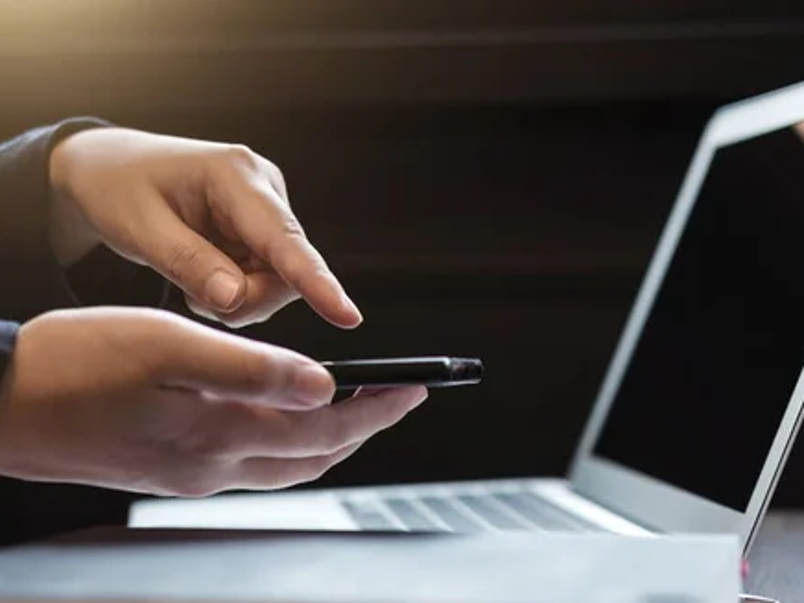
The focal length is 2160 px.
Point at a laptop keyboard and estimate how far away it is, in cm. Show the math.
Location: (465, 513)
Opposite edges: (345, 508), (605, 530)
Size in pixels = sqrt((605 - 345)^2 + (530 - 508)^2) = 261 px
Real size: about 11.8 cm
Depth = focal length * real size / size in pixels = 2160 * 11.8 / 261 = 97.7 cm
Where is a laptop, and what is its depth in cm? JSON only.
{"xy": [688, 331], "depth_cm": 99.7}
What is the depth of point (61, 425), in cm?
71.7
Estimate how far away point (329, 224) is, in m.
1.198
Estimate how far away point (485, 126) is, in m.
1.182
